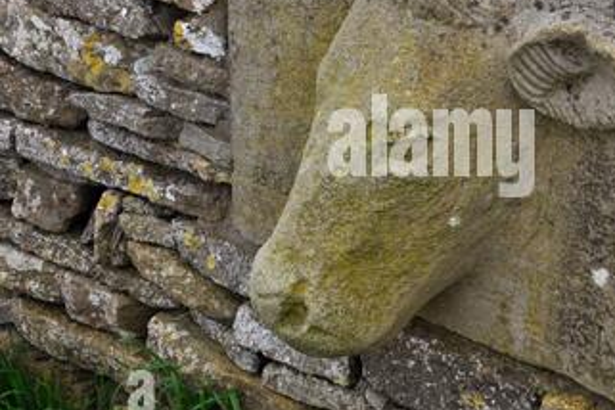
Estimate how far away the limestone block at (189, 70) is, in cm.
311.7
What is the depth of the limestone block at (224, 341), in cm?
329.7
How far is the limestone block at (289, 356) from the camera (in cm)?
316.4
